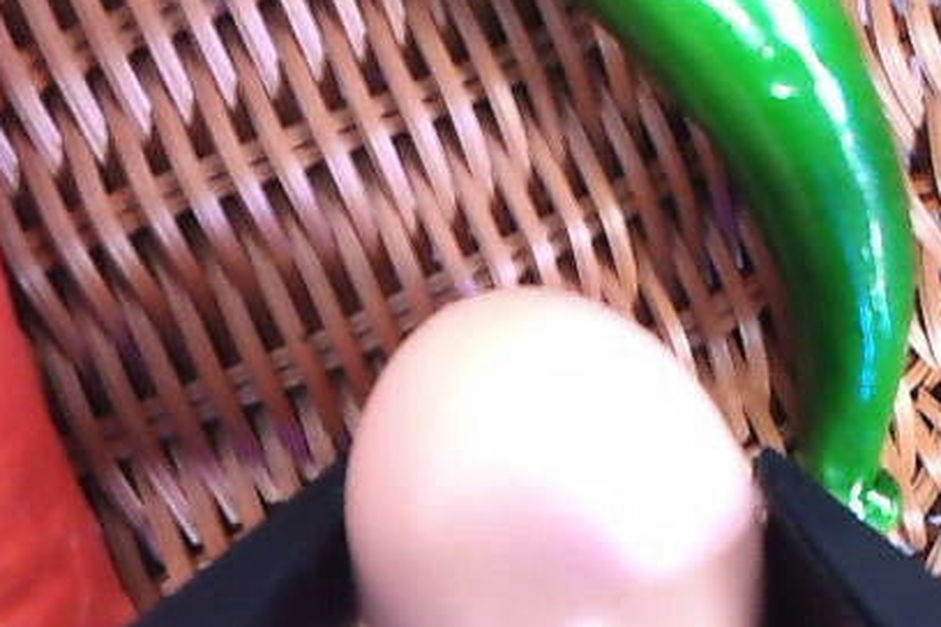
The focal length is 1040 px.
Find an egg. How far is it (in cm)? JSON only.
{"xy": [554, 515], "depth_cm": 9.1}
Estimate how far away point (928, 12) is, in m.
0.13
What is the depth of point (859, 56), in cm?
11.8
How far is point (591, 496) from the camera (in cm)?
9.2
